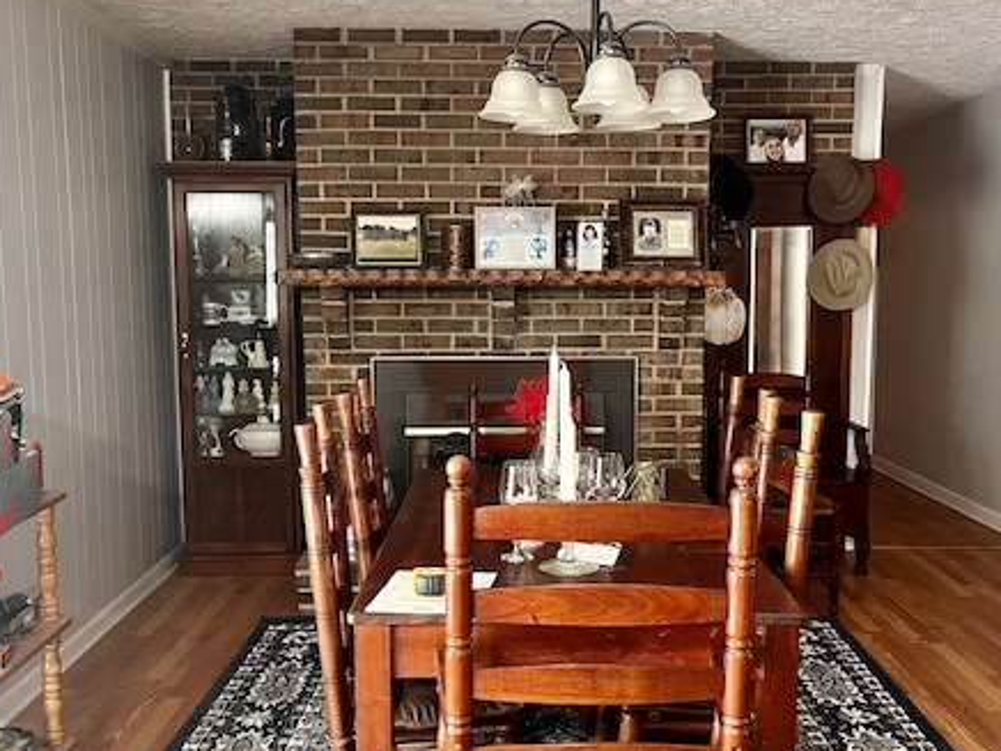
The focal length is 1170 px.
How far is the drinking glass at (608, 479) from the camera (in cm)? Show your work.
Edges: (608, 451), (608, 500)
Actual size ≈ 11.0 cm
Size in pixels = 500 − 451 = 49 px
Depth = focal length × actual size ÷ size in pixels = 1170 × 11.0 ÷ 49 = 262.7 cm
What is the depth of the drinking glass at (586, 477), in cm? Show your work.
Edges: (588, 448), (587, 500)
Actual size ≈ 11.8 cm
Size in pixels = √((588 − 587)² + (500 − 448)²) = 52 px
Depth = focal length × actual size ÷ size in pixels = 1170 × 11.8 ÷ 52 = 265.5 cm
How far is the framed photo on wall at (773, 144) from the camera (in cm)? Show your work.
Edges: (745, 141), (808, 141)
Actual size ≈ 30.1 cm
Size in pixels = 808 − 745 = 63 px
Depth = focal length × actual size ÷ size in pixels = 1170 × 30.1 ÷ 63 = 559.0 cm
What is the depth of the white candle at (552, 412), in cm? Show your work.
Edges: (555, 346), (548, 475)
Actual size ≈ 30.8 cm
Size in pixels = √((555 − 548)² + (475 − 346)²) = 129 px
Depth = focal length × actual size ÷ size in pixels = 1170 × 30.8 ÷ 129 = 279.3 cm
